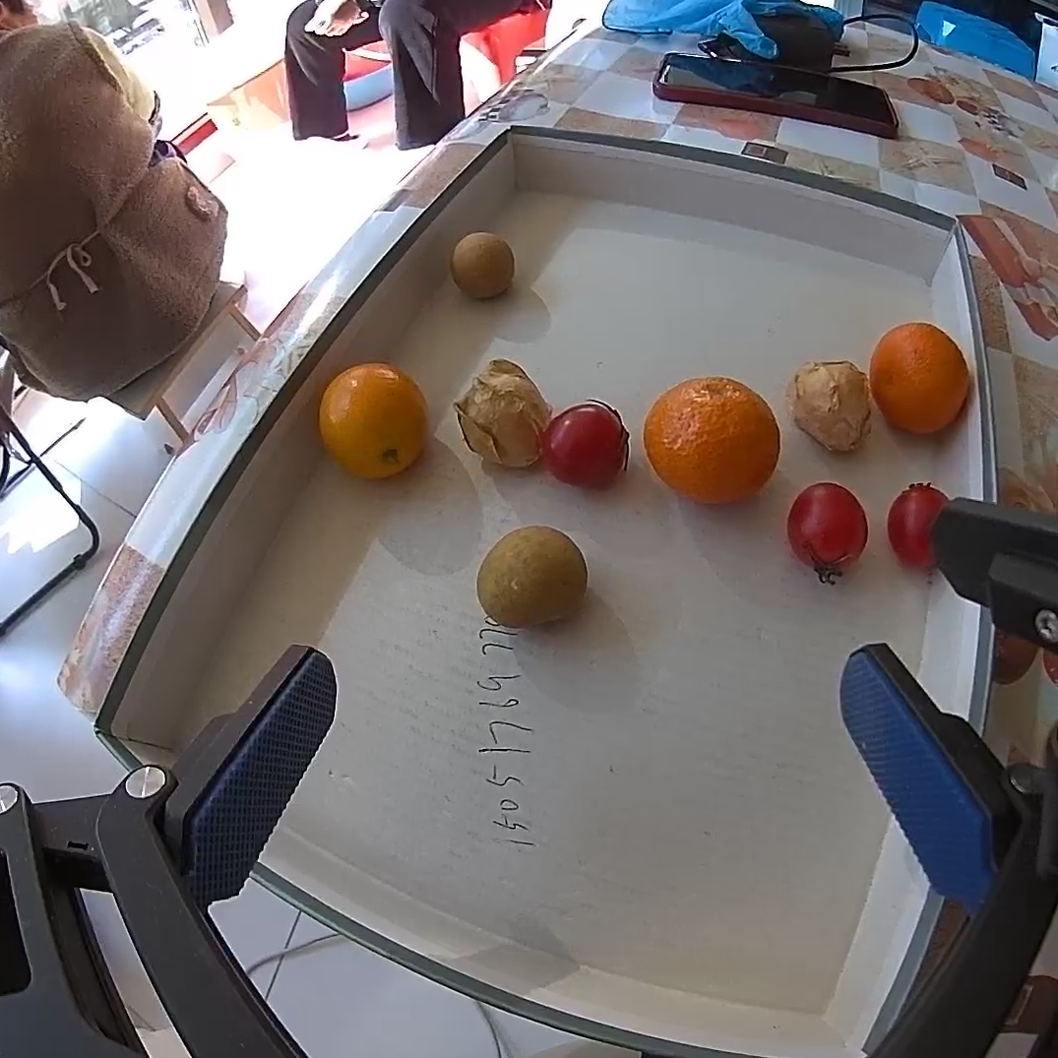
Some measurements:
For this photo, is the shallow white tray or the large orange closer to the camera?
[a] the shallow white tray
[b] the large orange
b
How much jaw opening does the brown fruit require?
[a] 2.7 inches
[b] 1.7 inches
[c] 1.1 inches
c
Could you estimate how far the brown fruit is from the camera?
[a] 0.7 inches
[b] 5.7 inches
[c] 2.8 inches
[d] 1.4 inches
b
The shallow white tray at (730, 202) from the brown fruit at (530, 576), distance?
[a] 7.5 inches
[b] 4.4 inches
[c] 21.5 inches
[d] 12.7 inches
a
